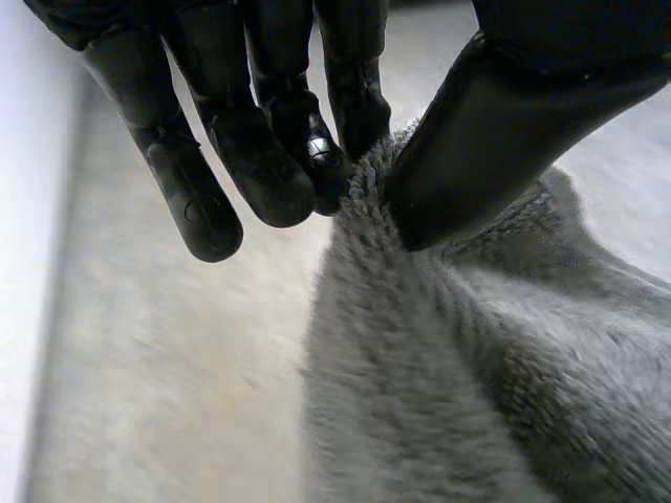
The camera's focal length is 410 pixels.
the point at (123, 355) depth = 59.8 cm
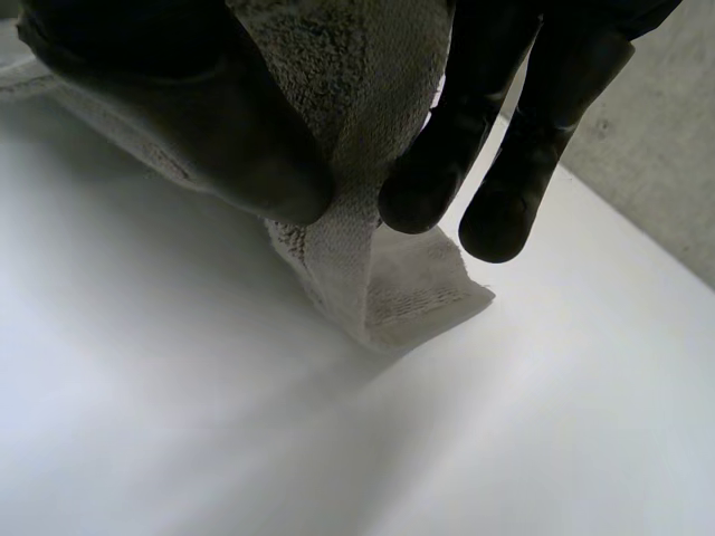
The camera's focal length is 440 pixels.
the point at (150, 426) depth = 21.6 cm
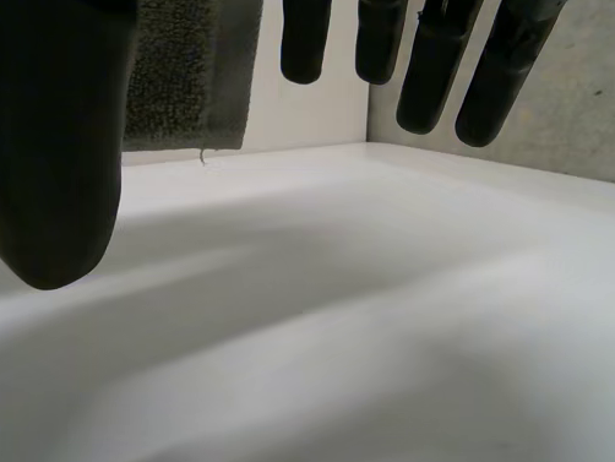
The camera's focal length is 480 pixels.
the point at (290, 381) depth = 18.7 cm
